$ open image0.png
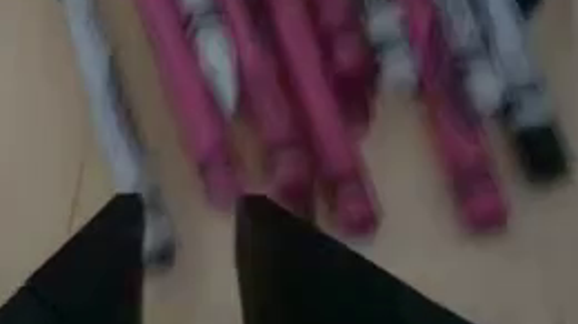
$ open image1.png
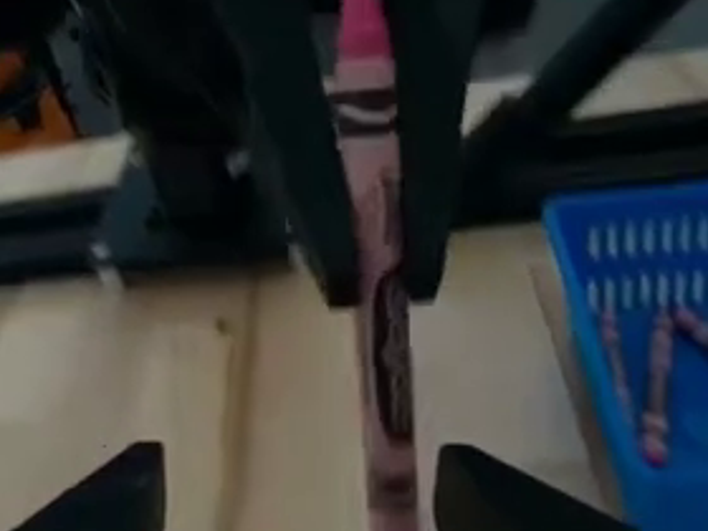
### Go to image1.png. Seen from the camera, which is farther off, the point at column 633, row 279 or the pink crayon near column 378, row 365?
the point at column 633, row 279

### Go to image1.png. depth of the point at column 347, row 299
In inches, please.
approx. 5.0 inches

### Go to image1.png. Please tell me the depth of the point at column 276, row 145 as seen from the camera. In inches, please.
approx. 5.0 inches

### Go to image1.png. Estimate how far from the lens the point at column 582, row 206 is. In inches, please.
approx. 14.0 inches

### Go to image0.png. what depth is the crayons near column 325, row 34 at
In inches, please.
approx. 6.7 inches

